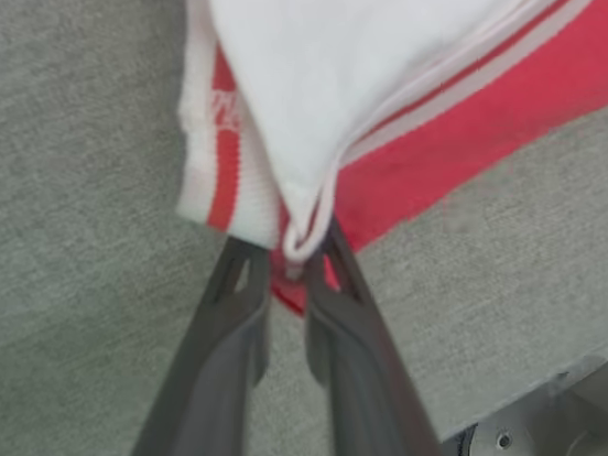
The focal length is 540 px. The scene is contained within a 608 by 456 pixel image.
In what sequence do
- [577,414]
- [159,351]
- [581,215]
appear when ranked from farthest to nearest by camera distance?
1. [577,414]
2. [581,215]
3. [159,351]

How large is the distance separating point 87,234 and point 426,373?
9.1 cm

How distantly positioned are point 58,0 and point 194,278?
0.061 metres

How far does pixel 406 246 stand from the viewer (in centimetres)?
12.9

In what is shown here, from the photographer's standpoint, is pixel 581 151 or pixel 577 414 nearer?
pixel 581 151

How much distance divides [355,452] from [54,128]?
0.078 metres

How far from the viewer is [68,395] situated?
0.378 feet

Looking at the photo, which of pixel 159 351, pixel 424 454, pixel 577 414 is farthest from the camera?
pixel 577 414

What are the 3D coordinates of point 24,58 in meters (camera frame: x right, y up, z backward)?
(-0.051, 0.031, -0.094)

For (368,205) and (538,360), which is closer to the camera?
(368,205)

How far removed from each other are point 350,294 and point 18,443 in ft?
0.275

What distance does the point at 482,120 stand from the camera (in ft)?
0.384

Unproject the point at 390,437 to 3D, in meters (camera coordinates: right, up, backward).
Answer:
(0.010, -0.024, -0.064)

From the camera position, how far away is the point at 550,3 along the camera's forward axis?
0.360ft

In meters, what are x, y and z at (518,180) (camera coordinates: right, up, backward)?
(0.052, 0.012, -0.133)

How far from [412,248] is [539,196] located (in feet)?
0.116

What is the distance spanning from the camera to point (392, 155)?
0.373ft

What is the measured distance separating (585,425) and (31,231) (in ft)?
1.244

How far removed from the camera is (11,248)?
0.336 ft

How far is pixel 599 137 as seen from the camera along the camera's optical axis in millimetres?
135

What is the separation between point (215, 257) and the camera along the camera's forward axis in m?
0.115

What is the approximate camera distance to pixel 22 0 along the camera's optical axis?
0.091m

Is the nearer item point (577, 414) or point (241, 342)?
point (241, 342)
